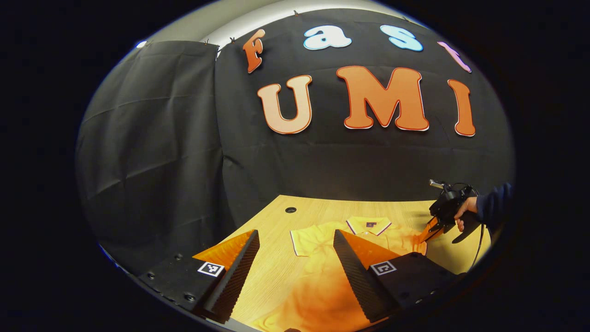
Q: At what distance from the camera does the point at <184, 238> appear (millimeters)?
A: 571 millimeters from the camera.
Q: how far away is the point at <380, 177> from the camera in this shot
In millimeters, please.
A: Its depth is about 602 millimeters.
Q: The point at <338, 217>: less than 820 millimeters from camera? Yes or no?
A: Yes
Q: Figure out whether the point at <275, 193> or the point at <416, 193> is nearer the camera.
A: The point at <416, 193>.
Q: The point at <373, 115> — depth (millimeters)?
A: 507 millimeters.
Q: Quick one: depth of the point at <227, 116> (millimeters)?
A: Roughly 806 millimeters from the viewpoint.
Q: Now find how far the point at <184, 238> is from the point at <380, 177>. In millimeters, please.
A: About 1098 millimeters, straight-line.
